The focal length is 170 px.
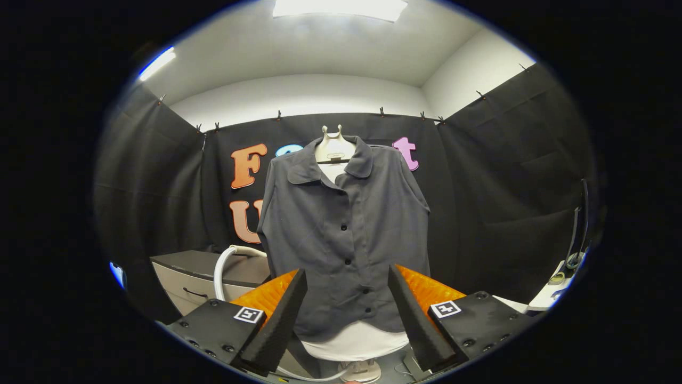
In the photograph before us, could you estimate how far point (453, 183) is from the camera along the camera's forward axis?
1280 millimetres

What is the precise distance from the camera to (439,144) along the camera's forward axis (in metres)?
1.341

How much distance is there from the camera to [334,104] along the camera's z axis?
5.835 ft

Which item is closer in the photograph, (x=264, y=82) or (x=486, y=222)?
(x=486, y=222)

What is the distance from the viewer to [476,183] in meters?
1.065

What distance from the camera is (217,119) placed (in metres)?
1.440

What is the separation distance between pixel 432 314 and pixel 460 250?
1.443 meters

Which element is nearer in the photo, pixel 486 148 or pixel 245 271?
pixel 245 271

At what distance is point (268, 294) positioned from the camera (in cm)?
9.7

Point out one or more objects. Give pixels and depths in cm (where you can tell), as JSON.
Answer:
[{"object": "white hose", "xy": [219, 274], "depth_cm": 34.6}, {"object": "white mannequin torso", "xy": [334, 150], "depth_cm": 51.0}, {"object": "upright thin stand", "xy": [574, 231]}, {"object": "grey cabinet", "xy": [197, 282]}, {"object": "dark grey button-up shirt", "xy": [346, 234], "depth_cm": 41.6}]

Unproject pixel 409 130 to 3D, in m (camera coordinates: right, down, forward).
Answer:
(0.561, -0.671, 1.325)

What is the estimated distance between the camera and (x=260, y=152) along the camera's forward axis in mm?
1071

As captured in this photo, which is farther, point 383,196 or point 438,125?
point 438,125

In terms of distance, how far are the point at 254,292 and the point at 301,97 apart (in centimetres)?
225.2

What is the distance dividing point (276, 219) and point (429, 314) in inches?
16.13

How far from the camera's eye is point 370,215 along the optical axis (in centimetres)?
44.1

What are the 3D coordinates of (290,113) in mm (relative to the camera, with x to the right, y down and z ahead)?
(-469, -841, 1278)

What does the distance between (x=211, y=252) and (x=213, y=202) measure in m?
0.399
